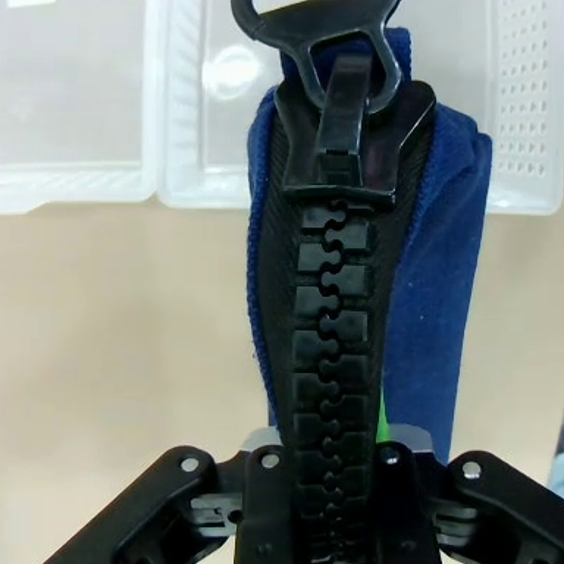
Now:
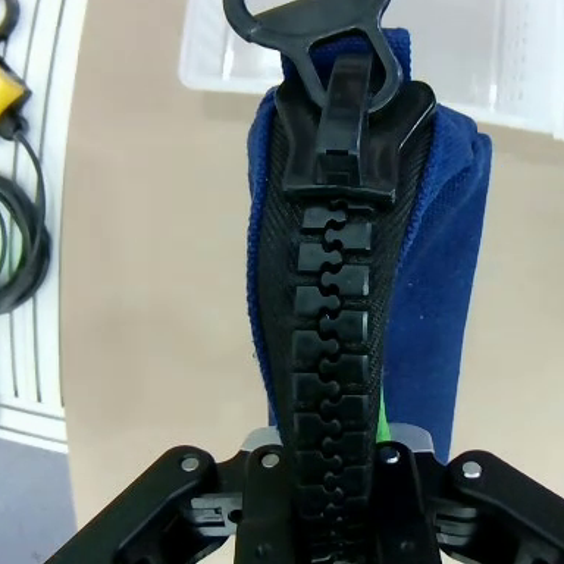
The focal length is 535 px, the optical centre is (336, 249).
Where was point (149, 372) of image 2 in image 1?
out of view
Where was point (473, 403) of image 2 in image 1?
hidden
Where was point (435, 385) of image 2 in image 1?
on the gripper
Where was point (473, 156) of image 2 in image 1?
on the gripper
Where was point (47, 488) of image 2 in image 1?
out of view
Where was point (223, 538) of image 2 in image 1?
on the gripper
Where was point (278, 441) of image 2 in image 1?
on the gripper
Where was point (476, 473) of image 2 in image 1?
on the gripper
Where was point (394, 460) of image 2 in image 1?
on the gripper
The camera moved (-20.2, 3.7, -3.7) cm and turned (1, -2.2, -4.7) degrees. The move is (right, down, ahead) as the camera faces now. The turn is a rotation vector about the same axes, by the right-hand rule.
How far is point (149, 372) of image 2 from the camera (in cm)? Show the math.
Same point in image 1: out of view, so can't triangulate
Estimated depth ≈ 37.1 cm
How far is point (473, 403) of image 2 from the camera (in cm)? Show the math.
Same point in image 1: hidden, so can't triangulate
Estimated depth ≈ 39.5 cm
